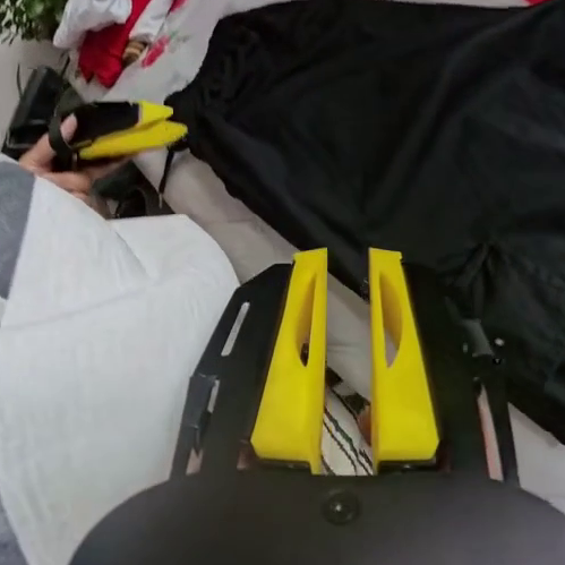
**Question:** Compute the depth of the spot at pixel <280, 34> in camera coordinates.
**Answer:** Roughly 23.8 centimetres from the viewpoint.

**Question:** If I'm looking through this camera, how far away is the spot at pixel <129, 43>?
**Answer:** Its depth is about 39.5 centimetres.

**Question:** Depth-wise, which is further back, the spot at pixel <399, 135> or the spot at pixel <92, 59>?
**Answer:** That's the spot at pixel <92, 59>.

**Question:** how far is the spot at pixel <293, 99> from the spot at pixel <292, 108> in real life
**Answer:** About 0.8 centimetres, straight-line.

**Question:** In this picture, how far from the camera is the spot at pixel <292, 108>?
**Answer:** Approximately 22.0 centimetres.

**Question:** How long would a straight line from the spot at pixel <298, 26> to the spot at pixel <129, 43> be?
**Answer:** Straight line: 35.0 centimetres.

